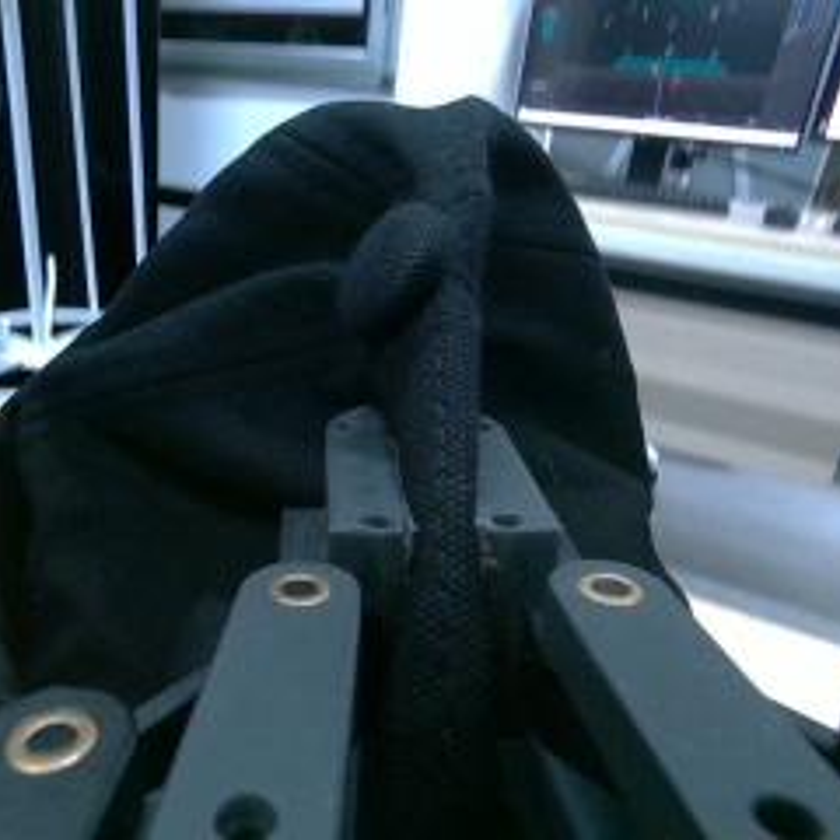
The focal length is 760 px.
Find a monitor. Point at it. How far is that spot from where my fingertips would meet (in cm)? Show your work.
Where the fingertips would meet: at (401, 478), depth: about 11.2 cm
Monitor: at (701, 71), depth: about 152.9 cm
Forward = object depth - fingertip depth = 152.9 - 11.2 = 141.7 cm
Right of the fingertips: about 72.5 cm
Down from the fingertips: about -71.9 cm
Distance = sqrt(forward^2 + right^2 + down^2) = sqrt(141.7^2 + 72.5^2 + (-71.9)^2) = 174.7 cm
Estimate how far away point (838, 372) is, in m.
1.218
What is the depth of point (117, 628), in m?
0.155
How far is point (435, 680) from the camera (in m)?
0.078
